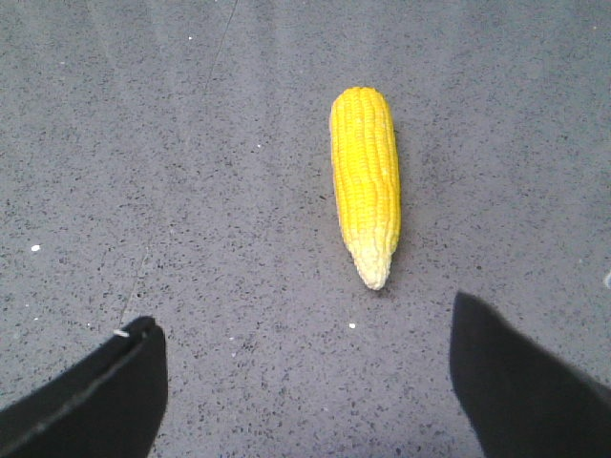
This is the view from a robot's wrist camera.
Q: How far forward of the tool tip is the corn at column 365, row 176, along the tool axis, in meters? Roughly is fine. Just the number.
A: 0.22
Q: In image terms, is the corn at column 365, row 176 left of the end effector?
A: nope
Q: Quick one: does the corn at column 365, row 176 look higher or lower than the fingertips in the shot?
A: higher
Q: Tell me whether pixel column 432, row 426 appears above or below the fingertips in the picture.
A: below
